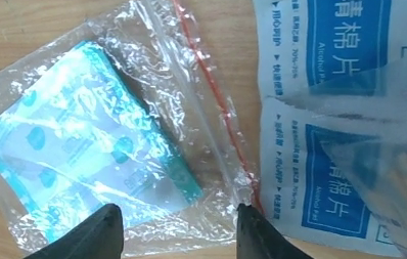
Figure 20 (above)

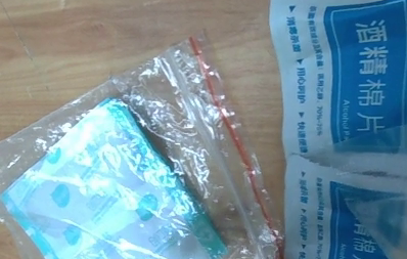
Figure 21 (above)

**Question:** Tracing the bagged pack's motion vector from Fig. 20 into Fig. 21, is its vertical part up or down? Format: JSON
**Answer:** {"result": "down"}

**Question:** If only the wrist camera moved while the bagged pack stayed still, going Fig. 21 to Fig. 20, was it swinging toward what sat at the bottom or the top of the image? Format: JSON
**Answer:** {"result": "the bottom"}

